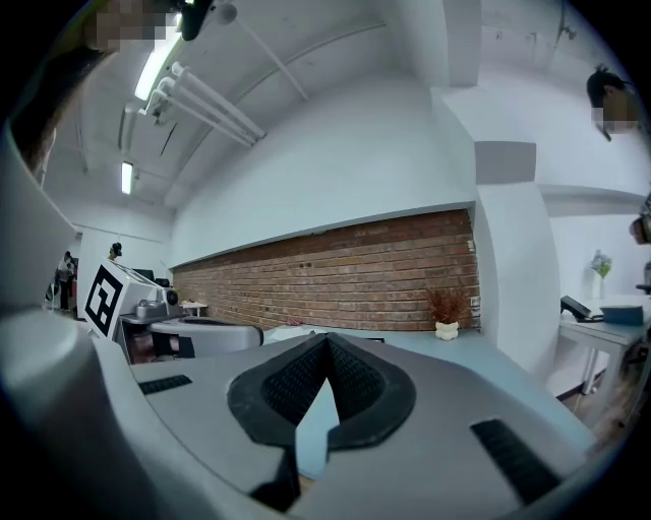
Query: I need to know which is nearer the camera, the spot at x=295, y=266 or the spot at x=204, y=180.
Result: The spot at x=295, y=266
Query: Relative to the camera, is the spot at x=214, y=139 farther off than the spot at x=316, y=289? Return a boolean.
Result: True
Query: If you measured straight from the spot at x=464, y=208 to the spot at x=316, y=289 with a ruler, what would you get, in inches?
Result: 42.7 inches
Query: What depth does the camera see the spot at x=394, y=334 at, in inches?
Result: 29.8 inches
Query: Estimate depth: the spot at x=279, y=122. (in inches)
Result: 55.6 inches
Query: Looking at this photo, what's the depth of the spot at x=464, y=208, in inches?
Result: 27.6 inches
